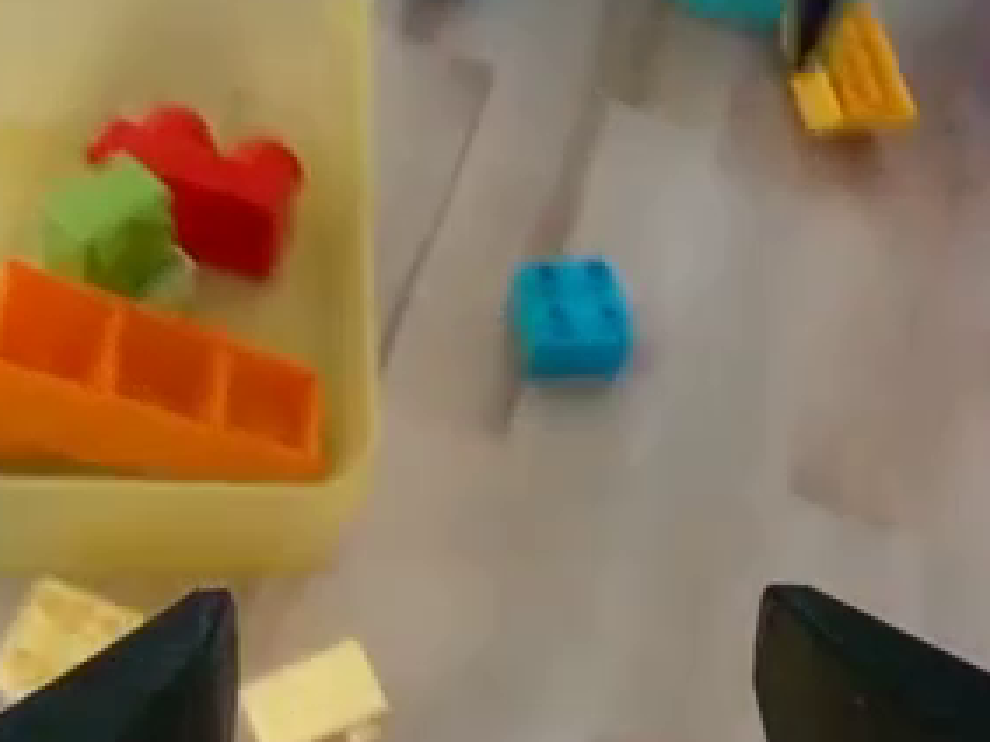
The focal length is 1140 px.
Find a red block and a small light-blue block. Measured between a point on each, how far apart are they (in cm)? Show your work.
Red block: at (236, 190), depth ≈ 34.7 cm
Small light-blue block: at (571, 306), depth ≈ 35.4 cm
Offset in the image plane ≈ 10.9 cm
Depth offset = 35.4 − 34.7 = 0.7 cm
Total distance = √(offset in the image plane² + depth offset²) = √(10.9² + 0.7²) = 10.9 cm
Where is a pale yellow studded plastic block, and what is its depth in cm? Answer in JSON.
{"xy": [313, 705], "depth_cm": 27.5}
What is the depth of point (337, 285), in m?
0.365
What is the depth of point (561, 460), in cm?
35.0
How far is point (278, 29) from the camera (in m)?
0.372
